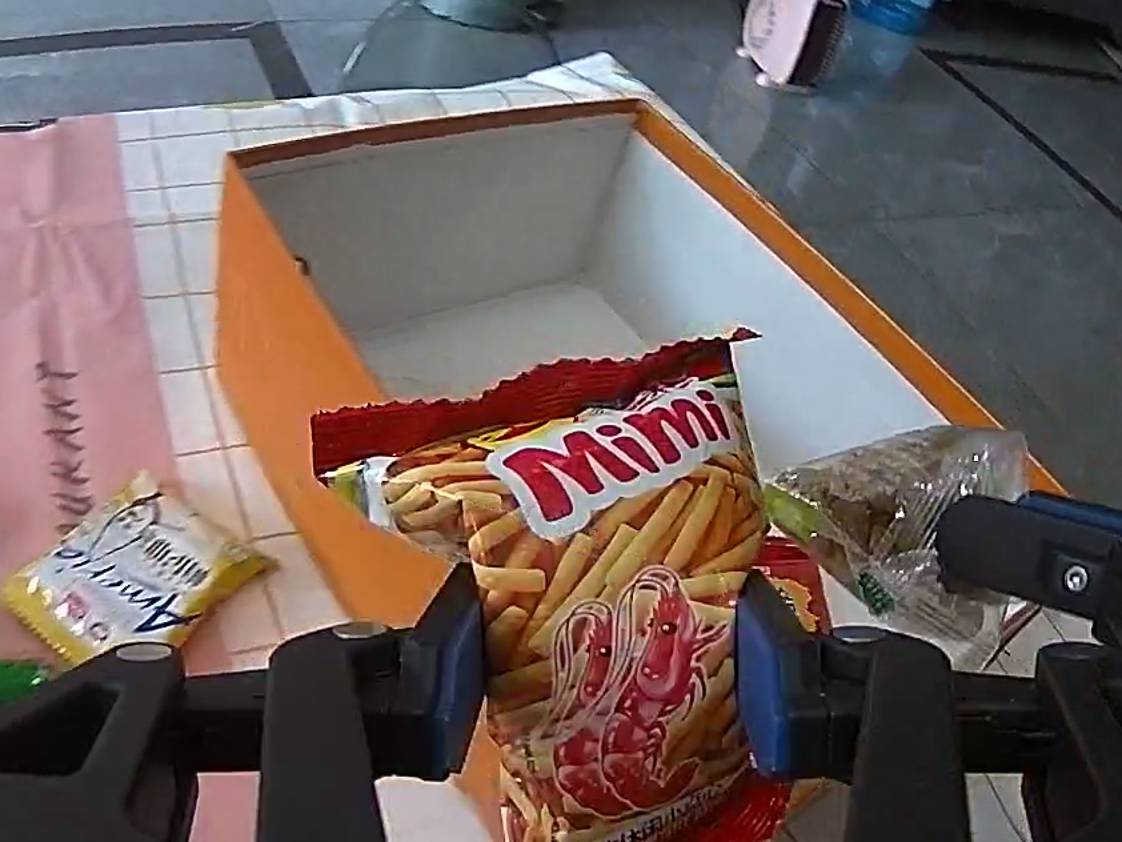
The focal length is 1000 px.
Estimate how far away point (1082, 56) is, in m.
2.912
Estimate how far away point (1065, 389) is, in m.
1.407
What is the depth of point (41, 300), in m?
0.403
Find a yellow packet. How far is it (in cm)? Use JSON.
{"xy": [145, 562], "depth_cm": 31.7}
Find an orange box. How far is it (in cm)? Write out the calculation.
Location: (441, 256)
Edge pixels: (239, 415), (789, 229)
Span in the image = sqrt((789 - 239)**2 + (415 - 229)**2) = 581 px
True span ~ 24.3 cm
Distance = focal length * true span / span in the image = 1000 * 24.3 / 581 = 41.8 cm
